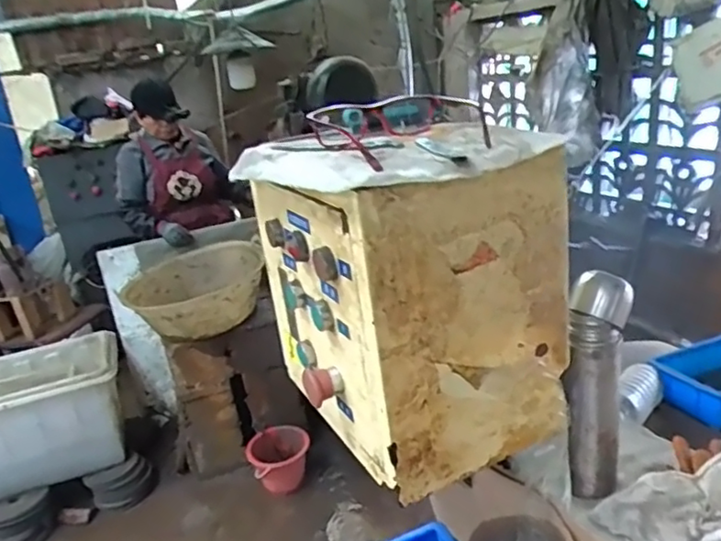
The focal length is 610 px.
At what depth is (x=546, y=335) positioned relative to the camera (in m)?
0.567

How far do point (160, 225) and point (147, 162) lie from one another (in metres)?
0.385

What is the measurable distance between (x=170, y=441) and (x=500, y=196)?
220.7 centimetres

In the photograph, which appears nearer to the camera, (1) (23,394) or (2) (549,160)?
(2) (549,160)

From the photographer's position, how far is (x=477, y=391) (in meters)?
0.543

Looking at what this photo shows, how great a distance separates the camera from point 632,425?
0.751 meters

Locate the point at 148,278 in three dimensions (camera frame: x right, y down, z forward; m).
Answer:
(-0.776, 0.029, 2.241)

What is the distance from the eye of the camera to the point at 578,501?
2.292 ft

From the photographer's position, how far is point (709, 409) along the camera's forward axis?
85.0 cm

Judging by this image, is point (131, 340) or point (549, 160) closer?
point (549, 160)

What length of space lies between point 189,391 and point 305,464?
1.594 feet

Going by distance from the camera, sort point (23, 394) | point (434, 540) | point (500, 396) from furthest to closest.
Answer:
point (23, 394)
point (434, 540)
point (500, 396)

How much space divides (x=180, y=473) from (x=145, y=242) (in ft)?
2.819

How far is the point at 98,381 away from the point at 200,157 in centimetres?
110.1

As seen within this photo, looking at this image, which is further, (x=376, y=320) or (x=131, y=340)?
(x=131, y=340)

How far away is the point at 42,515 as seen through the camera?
6.734 feet

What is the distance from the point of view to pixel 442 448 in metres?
0.542

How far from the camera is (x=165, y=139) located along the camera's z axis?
2.548 metres

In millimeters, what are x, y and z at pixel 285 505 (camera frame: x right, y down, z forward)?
(-247, 777, 2024)

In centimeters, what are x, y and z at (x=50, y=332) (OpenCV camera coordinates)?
(-132.9, 26.6, 263.3)

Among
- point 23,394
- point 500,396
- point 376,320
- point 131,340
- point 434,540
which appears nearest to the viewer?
point 376,320

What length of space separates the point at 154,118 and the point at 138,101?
13.7 cm

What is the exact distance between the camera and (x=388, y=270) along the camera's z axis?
474 millimetres
